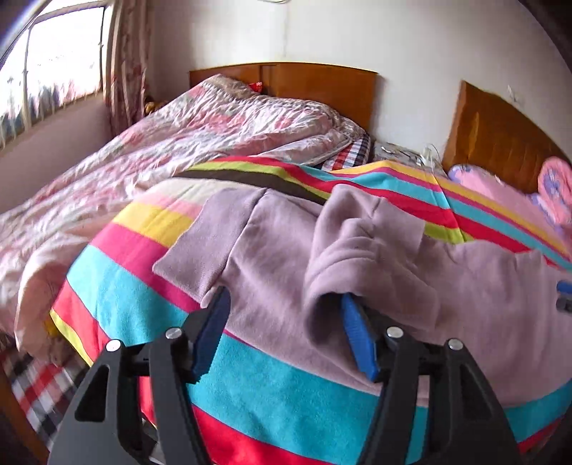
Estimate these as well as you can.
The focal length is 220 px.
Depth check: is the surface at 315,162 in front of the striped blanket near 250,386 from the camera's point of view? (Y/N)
N.
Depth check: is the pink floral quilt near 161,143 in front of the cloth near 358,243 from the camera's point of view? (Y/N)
N.
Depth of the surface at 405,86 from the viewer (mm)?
1066 mm.
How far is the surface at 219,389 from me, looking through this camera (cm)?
12.7 cm.
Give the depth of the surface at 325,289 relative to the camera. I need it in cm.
11.4 cm.
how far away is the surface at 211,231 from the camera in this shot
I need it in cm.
21.1 cm.
